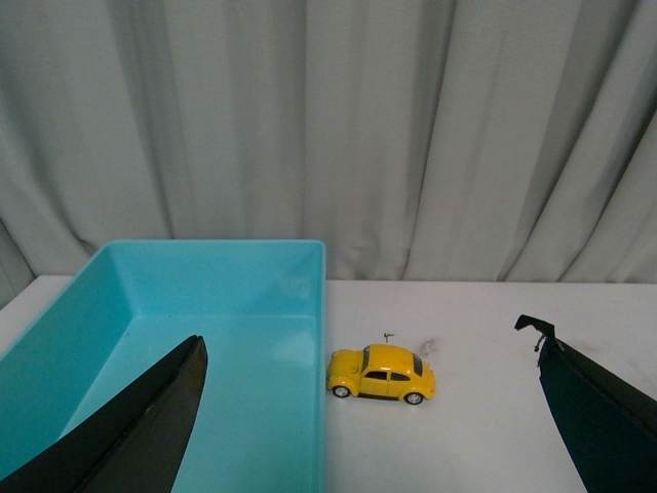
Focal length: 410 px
How far do you reckon the yellow beetle toy @ <382, 374> is from the spot at pixel <21, 97> in inches? That's roughly 18.0 in.
Which is farther from the spot the photo was taken from, the spot at pixel <592, 204> or the yellow beetle toy @ <382, 374>? The more distant is the spot at pixel <592, 204>.
the camera and the spot at pixel <490, 428> less than 37 in apart? True or false? True
Would you say the spot at pixel <591, 60> lies more than 8.5 in from where the camera is? True or false? True
